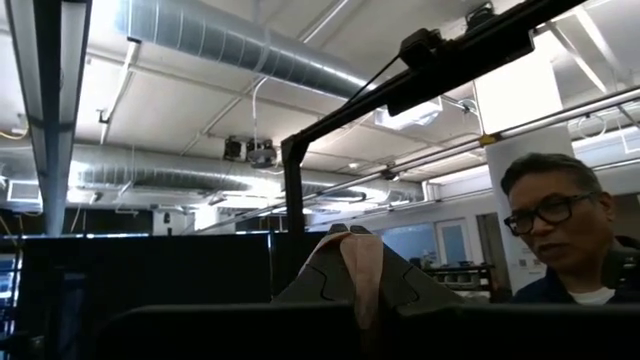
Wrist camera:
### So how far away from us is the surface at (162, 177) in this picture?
4084 millimeters

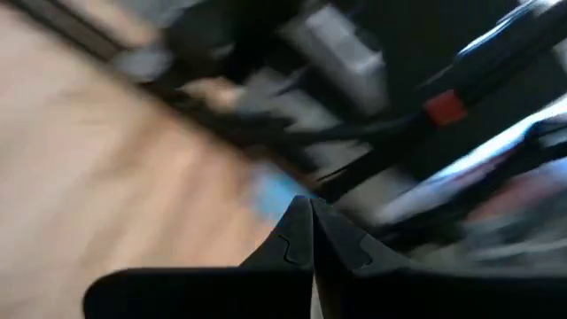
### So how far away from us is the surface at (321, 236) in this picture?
82 millimeters

